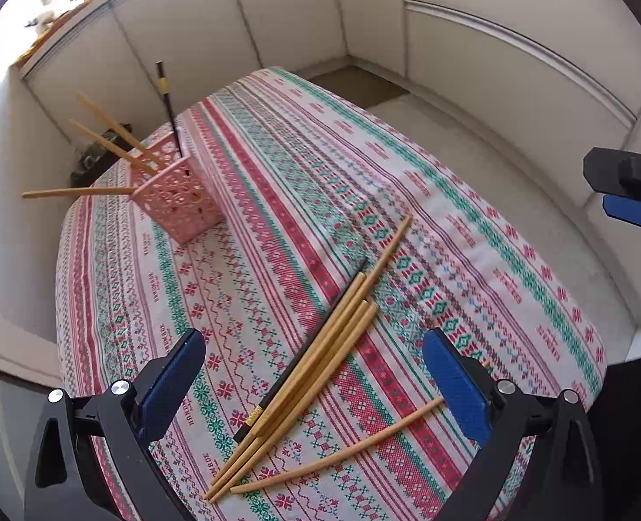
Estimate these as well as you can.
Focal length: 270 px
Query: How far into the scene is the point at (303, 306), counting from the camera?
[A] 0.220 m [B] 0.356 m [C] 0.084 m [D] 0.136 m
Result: A
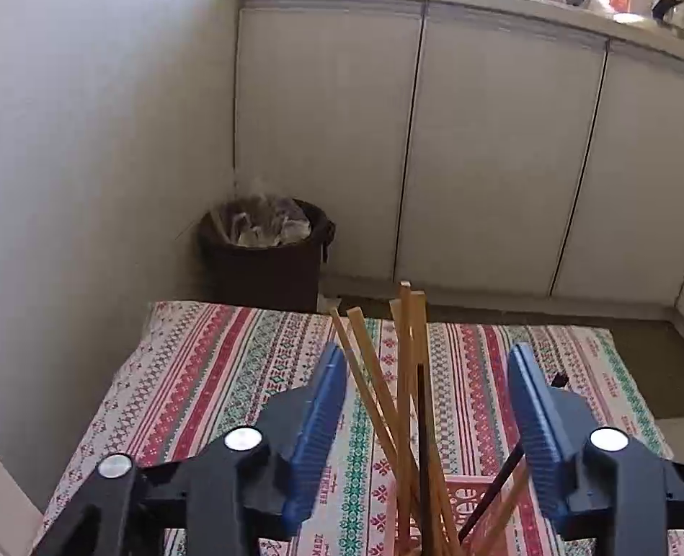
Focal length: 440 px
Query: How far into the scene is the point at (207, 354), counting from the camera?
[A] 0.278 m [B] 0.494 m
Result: B
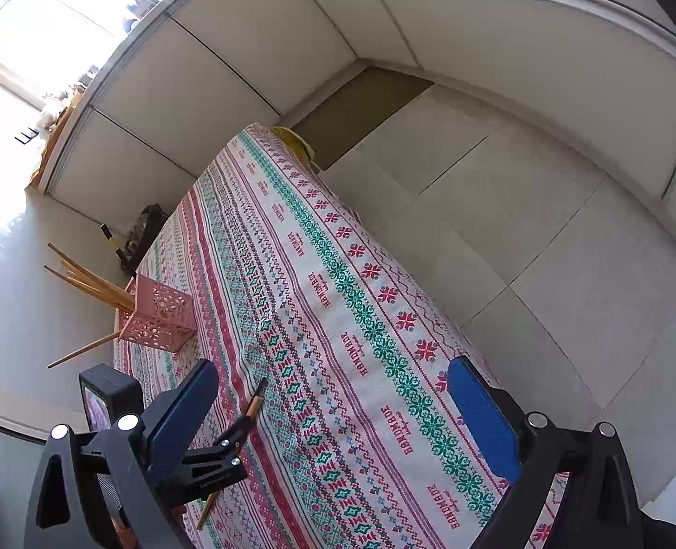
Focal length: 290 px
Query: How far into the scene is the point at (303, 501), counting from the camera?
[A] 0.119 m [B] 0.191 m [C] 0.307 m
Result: B
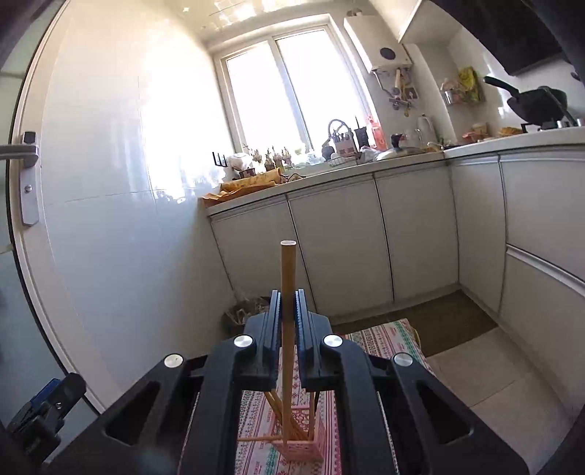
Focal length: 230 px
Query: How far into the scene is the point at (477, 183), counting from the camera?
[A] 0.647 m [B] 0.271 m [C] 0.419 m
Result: A
